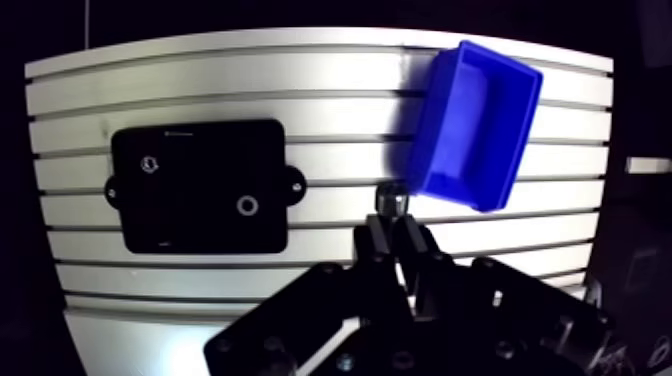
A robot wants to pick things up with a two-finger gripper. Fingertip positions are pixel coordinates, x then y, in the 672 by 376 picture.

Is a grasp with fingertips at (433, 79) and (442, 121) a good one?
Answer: No

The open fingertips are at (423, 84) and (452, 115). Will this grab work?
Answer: Yes

